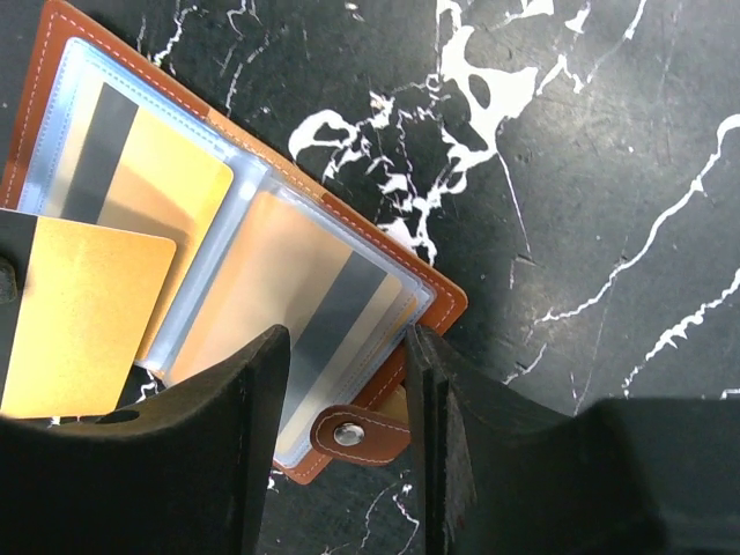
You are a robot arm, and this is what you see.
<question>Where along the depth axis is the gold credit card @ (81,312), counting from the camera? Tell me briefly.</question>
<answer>It's roughly 5.4 inches from the lens.</answer>
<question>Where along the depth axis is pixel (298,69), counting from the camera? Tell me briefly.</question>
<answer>It's roughly 5.3 inches from the lens.</answer>
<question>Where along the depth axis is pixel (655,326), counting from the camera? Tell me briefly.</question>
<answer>It's roughly 5.4 inches from the lens.</answer>
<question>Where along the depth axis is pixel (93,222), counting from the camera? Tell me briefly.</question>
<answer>It's roughly 6.0 inches from the lens.</answer>
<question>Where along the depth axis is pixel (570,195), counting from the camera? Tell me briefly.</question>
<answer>It's roughly 5.2 inches from the lens.</answer>
